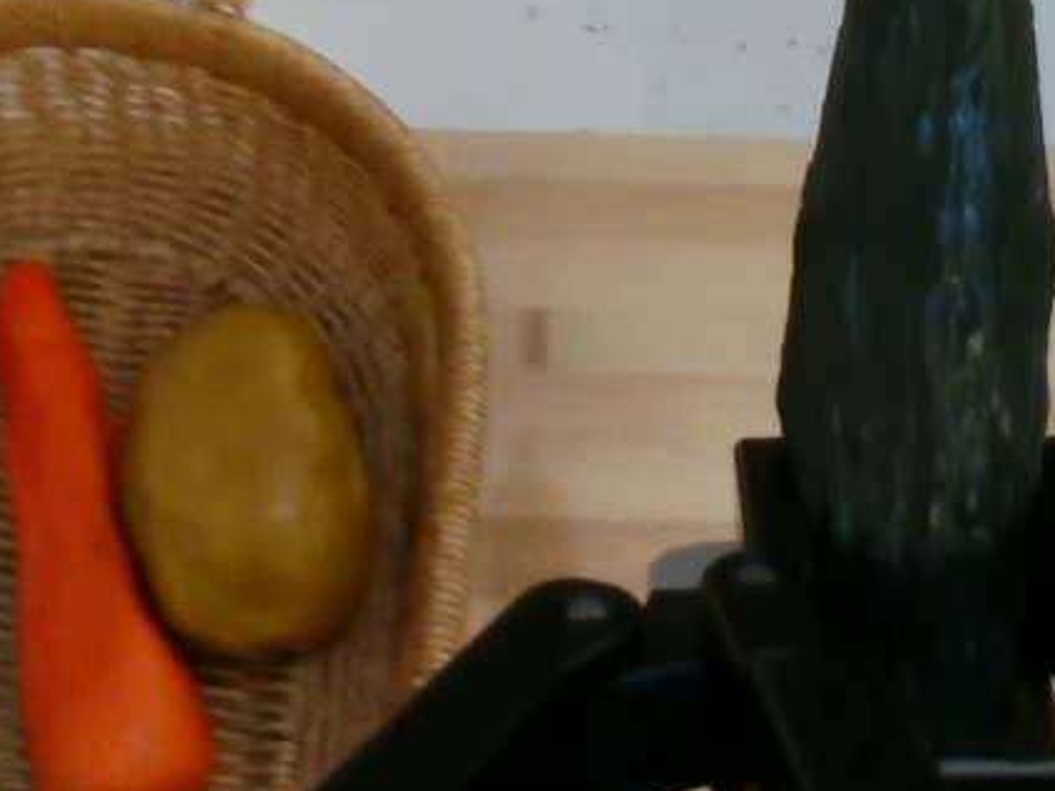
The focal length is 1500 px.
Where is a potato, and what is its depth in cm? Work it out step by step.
Location: (247, 476)
Endpoints: (203, 318), (286, 651)
Size in the image = √((286 − 203)² + (651 − 318)²) = 343 px
Actual size ≈ 8.8 cm
Distance = focal length × actual size / size in the image = 1500 × 8.8 / 343 = 38.5 cm
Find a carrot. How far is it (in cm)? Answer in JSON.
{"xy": [70, 585], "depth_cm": 36.6}
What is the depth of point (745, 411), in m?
0.454
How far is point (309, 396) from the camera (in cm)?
37.7
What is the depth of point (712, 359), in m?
0.464
